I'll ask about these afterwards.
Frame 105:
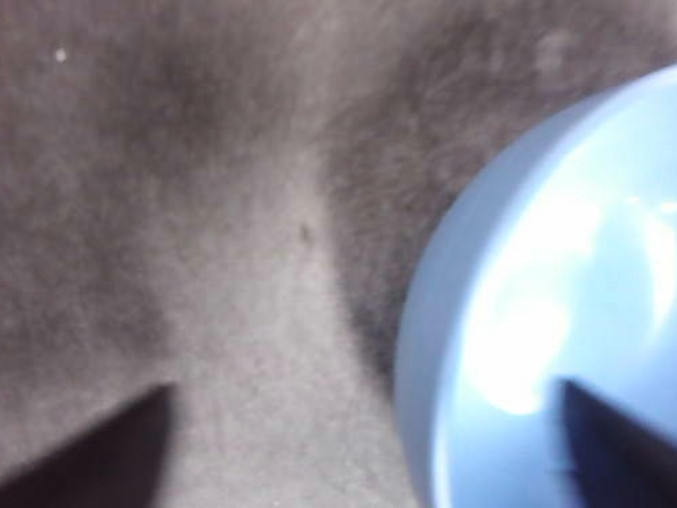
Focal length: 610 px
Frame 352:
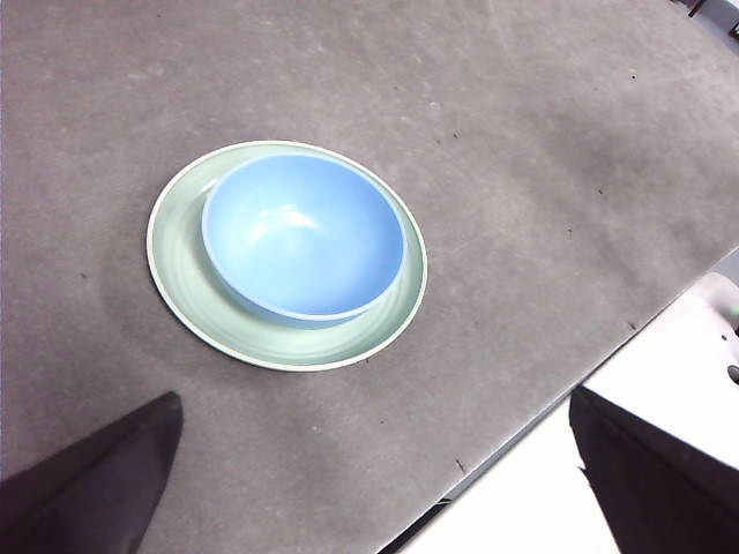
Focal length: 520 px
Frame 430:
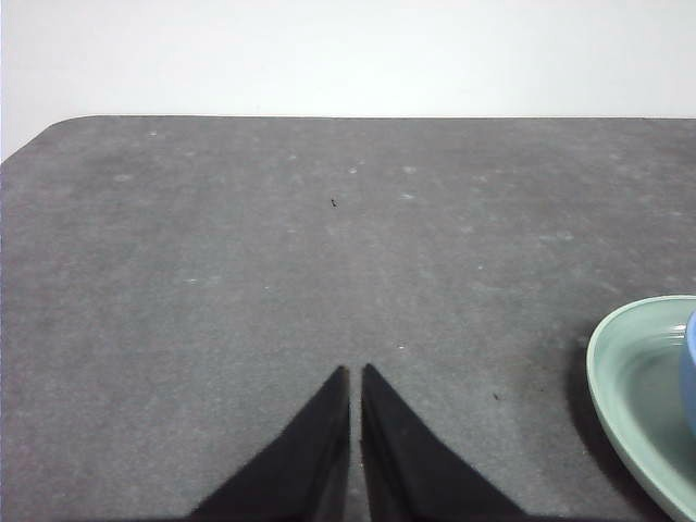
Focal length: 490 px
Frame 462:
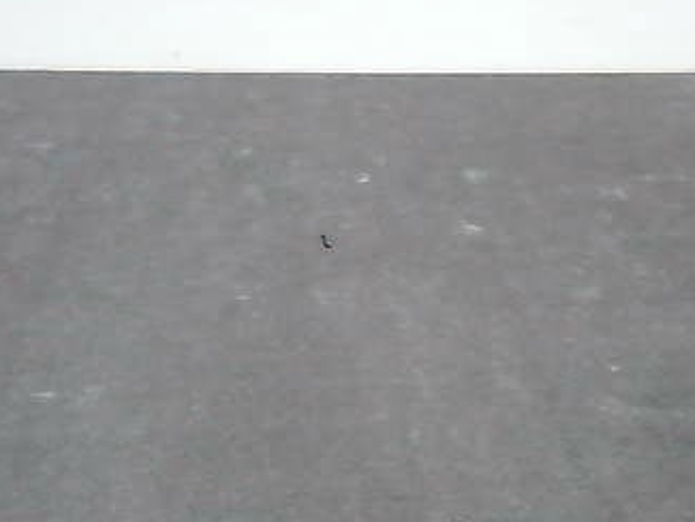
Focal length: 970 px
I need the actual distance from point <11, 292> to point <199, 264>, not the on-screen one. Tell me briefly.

Around 83 mm.

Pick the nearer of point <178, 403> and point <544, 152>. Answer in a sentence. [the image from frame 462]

I'd say point <178, 403>.

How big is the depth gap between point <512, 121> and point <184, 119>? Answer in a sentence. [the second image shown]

My estimate is 132 mm.

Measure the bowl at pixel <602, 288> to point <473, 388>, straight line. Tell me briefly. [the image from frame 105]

Looks like 48 mm.

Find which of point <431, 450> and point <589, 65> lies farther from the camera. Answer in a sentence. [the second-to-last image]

I'd go with point <589, 65>.

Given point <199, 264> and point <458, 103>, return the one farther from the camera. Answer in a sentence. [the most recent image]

Point <458, 103> is farther.

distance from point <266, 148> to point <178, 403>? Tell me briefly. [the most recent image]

About 263 mm.

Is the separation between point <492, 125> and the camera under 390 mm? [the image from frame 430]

no

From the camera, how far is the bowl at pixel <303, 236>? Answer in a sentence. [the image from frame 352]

I'd say 410 mm.

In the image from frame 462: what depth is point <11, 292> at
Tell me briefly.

Roughly 428 mm.

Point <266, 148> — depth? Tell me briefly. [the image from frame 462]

Roughly 592 mm from the viewpoint.

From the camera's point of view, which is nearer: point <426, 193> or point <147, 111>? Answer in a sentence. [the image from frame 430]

Point <426, 193> is closer to the camera.

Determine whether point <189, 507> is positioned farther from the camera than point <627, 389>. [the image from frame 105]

no

